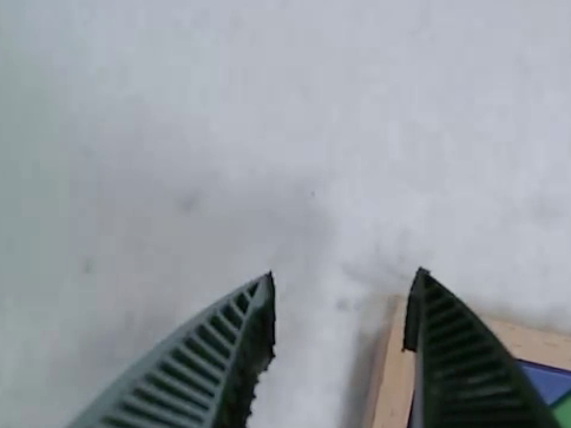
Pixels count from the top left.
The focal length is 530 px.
<question>Camera-to-pixel 387,185 range?</question>
<answer>15.5 cm</answer>
<question>Now determine: pixel 119,405 or pixel 57,127, which is farther from the camera?</question>
<answer>Pixel 57,127</answer>
<question>Quick one: depth of pixel 132,285?</question>
<answer>14.8 cm</answer>
<question>Judge whether pixel 375,310 lies more than 6 cm away from the camera. Reply YES or NO.</question>
<answer>YES</answer>
<question>What distance is pixel 256,239 from the camera at?</question>
<answer>15.1 cm</answer>
<question>In this picture, how far from the camera is pixel 103,275?</question>
<answer>14.8 cm</answer>
<question>Distance between pixel 103,275 and pixel 256,239 please</question>
<answer>4.2 cm</answer>
